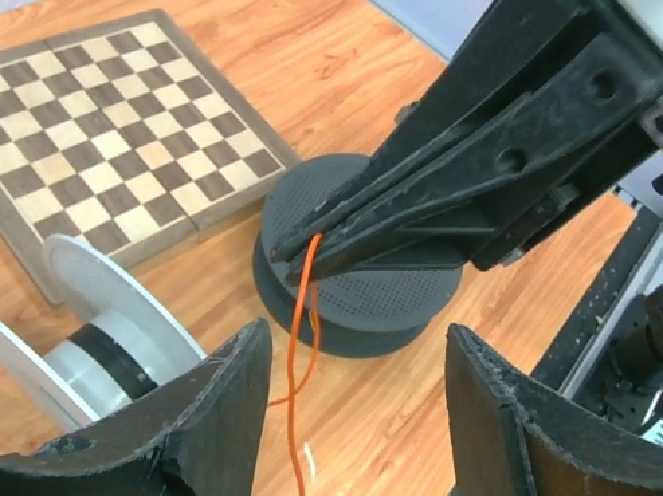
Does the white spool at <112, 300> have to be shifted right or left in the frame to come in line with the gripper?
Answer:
Right
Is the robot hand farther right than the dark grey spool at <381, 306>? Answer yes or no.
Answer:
No
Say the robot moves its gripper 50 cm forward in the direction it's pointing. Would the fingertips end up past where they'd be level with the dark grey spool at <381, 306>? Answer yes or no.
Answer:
Yes
